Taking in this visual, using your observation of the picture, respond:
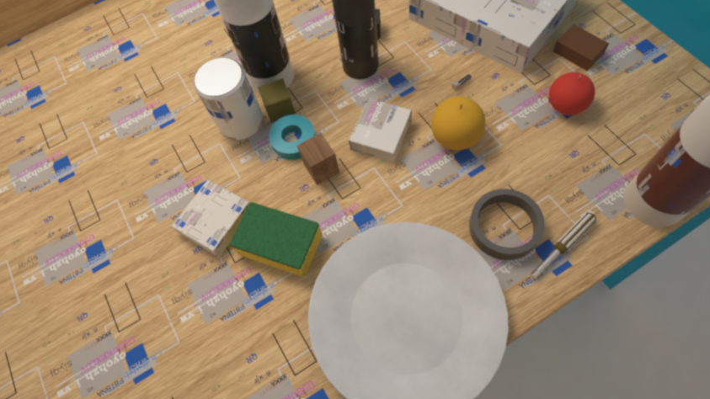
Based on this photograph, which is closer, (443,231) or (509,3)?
(443,231)

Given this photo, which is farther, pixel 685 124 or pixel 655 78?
pixel 655 78

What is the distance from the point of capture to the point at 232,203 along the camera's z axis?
27.12 inches

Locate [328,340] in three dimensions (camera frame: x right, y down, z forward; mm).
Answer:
(-34, 175, 604)

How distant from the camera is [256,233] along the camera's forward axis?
2.133ft

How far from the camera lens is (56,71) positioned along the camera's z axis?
868mm

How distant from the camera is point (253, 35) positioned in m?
0.686

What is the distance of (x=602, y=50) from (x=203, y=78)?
23.47 inches

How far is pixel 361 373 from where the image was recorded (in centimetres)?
58.8

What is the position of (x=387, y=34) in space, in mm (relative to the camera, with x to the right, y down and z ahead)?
(56, -282, 837)

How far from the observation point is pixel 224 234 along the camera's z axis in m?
0.668

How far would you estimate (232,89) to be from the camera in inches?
26.46

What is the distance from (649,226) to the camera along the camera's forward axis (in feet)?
2.126

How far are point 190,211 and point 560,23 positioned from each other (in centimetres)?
66.0

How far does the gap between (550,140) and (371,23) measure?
1.019 ft

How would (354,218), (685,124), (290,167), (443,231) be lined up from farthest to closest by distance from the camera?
(290,167) → (354,218) → (443,231) → (685,124)

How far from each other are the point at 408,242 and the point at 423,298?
0.077 m
